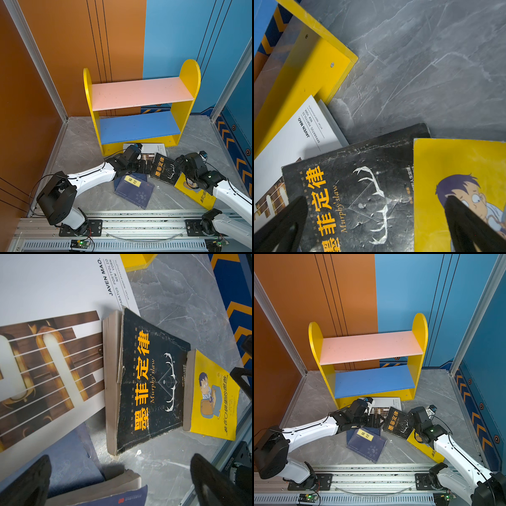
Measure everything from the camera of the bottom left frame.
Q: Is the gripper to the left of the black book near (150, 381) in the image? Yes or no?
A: Yes.
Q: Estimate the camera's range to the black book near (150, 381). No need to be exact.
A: Around 20cm.
